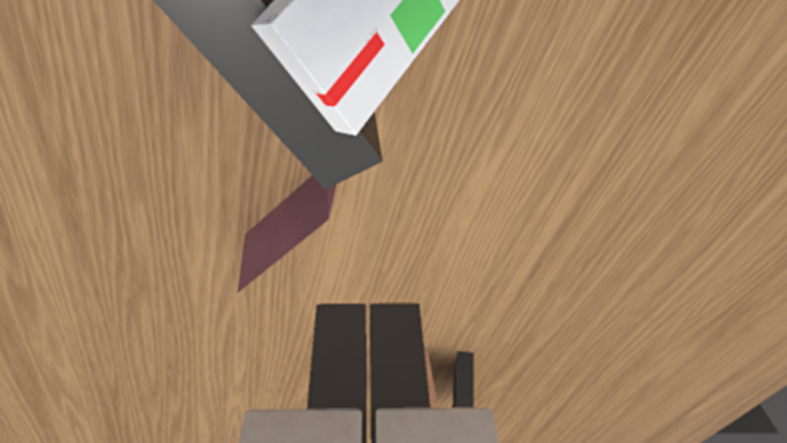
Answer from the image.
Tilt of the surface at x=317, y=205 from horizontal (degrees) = 90
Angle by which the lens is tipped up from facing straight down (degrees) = 48
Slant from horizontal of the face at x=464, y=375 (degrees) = 90
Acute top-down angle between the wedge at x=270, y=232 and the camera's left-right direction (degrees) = 44
